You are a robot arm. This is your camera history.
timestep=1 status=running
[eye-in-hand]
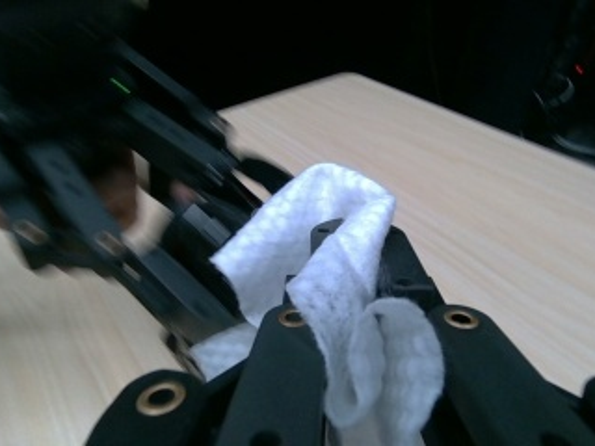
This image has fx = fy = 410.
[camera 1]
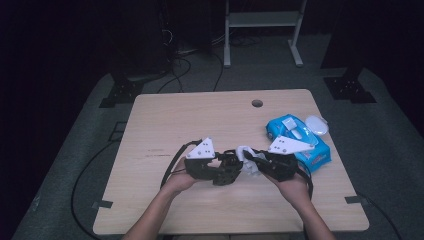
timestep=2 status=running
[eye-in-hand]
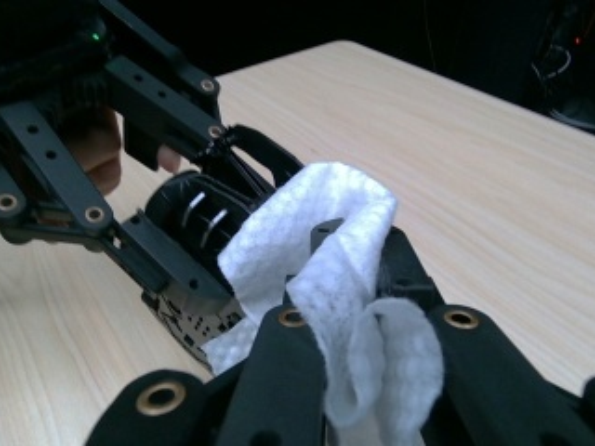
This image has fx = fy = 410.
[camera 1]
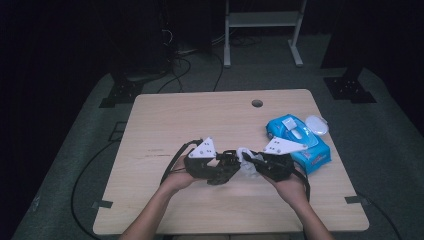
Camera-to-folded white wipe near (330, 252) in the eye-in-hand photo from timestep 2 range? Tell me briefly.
It's roughly 8.7 cm from the lens.
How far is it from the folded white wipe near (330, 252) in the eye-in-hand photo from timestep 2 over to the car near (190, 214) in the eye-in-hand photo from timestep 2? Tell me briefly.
Around 6.6 cm, point to point.
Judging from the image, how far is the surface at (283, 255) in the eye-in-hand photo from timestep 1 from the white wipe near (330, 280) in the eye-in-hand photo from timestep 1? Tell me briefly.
It's about 3.1 cm.
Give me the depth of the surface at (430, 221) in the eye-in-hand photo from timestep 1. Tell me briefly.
It's 38.0 cm away.
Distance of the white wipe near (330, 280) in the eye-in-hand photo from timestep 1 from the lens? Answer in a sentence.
The camera is 8.0 cm from the white wipe near (330, 280) in the eye-in-hand photo from timestep 1.
